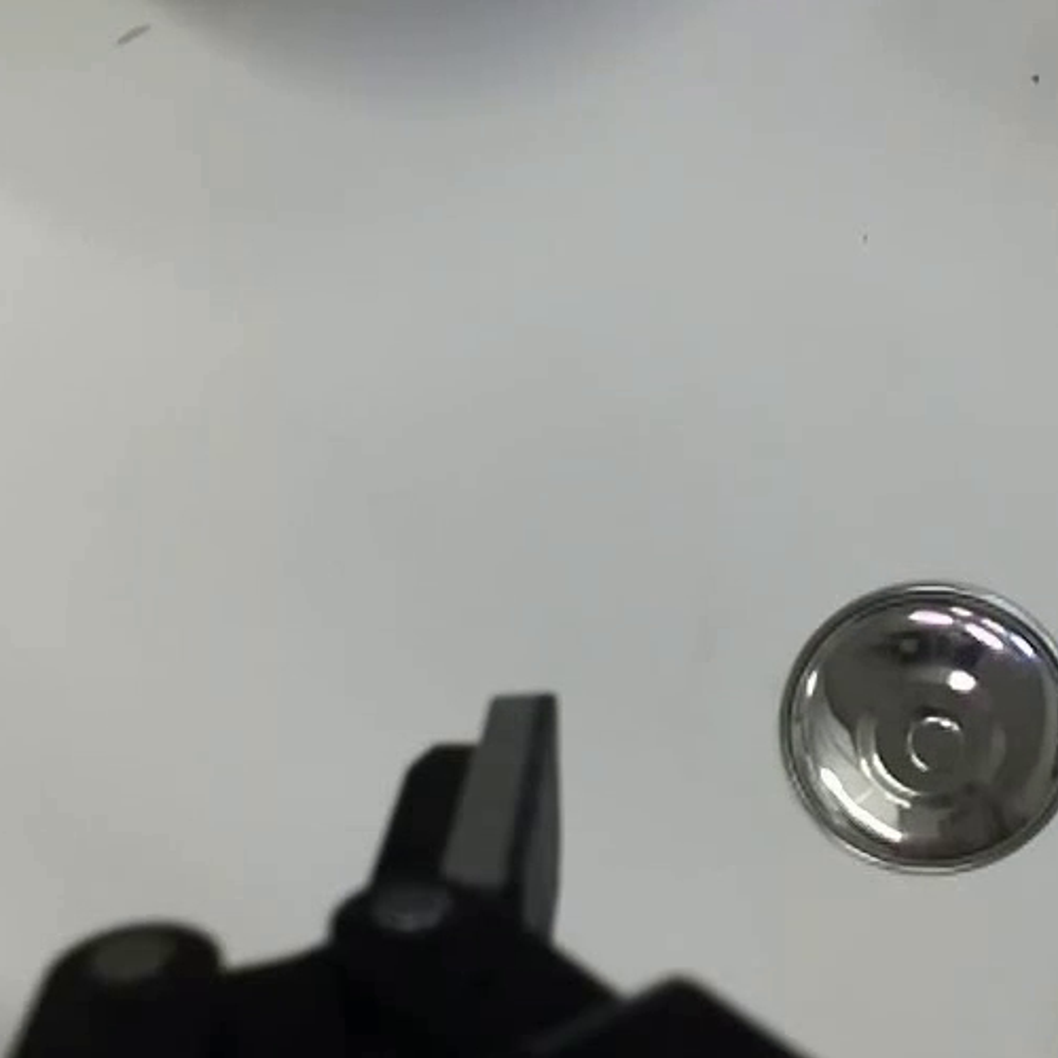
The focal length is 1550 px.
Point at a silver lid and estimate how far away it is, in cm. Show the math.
Pixel: (929, 748)
Edge pixels: (931, 585), (931, 872)
Apparent span = 872 − 585 = 287 px
True span ≈ 9.3 cm
Distance = focal length × true span / apparent span = 1550 × 9.3 / 287 = 50.2 cm
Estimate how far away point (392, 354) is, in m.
0.501
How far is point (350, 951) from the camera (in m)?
0.111
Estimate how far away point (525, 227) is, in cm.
49.2
